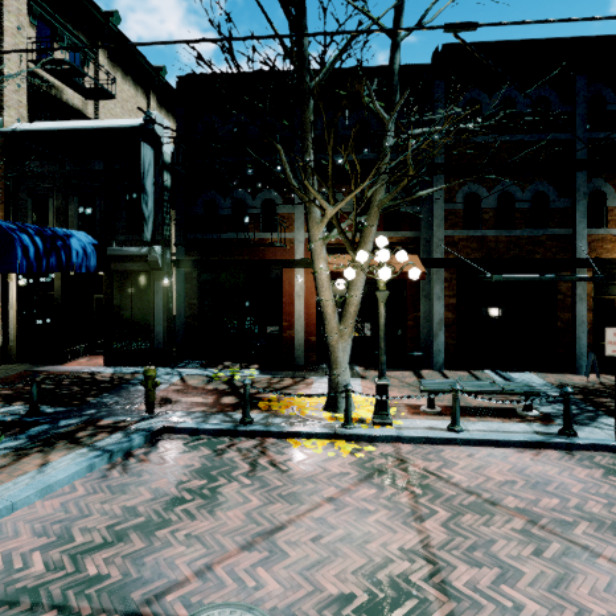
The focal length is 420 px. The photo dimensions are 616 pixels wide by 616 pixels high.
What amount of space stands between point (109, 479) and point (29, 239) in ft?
20.6

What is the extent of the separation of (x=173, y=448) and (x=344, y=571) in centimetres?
408

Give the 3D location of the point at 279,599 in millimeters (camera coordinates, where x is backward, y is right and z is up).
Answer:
(-4359, -283, -2784)

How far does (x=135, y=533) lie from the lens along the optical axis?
534cm

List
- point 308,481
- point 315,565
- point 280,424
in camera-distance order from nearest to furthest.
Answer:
1. point 315,565
2. point 308,481
3. point 280,424

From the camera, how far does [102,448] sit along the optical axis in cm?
735

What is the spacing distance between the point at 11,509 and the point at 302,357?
904cm

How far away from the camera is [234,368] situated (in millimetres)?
13321

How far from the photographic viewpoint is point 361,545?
17.0 ft

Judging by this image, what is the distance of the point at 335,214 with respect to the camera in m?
8.57

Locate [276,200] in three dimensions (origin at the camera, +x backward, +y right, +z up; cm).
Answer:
(-1361, -104, 358)

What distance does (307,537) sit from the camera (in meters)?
5.31

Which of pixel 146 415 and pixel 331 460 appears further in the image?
pixel 146 415

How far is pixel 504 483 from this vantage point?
6650 millimetres

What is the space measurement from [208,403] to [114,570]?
5186 millimetres

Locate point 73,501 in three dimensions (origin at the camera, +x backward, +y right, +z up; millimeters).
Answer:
(-6006, -3230, -2625)

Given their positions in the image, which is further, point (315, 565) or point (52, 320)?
point (52, 320)

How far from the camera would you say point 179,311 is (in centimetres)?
1407

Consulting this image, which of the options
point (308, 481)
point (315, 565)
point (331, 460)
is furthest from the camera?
point (331, 460)

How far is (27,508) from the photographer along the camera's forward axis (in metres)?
5.83

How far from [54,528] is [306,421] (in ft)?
14.9

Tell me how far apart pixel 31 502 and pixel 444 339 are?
10885 mm

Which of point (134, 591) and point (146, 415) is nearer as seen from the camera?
point (134, 591)
